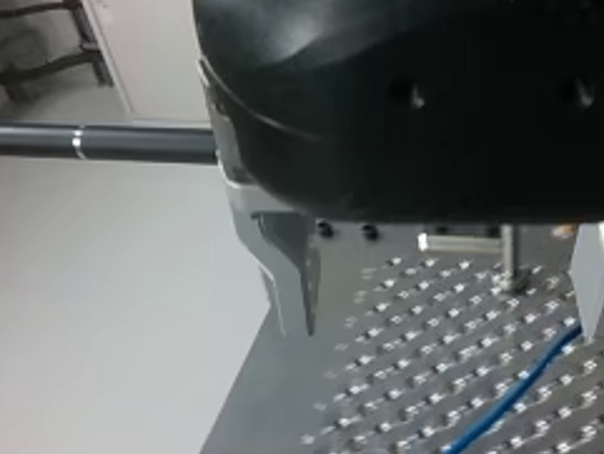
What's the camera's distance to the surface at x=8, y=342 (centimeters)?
The depth is 155.7 centimeters.

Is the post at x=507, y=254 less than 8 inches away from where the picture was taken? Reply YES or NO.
NO

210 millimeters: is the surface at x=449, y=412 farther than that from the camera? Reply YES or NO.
YES

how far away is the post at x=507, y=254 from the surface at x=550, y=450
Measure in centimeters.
Around 11.3 centimeters, point to point.

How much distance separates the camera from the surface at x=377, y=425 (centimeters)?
It's 35.1 centimeters away.

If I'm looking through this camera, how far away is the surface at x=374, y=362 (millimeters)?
The camera is 384 millimeters from the surface at x=374, y=362.

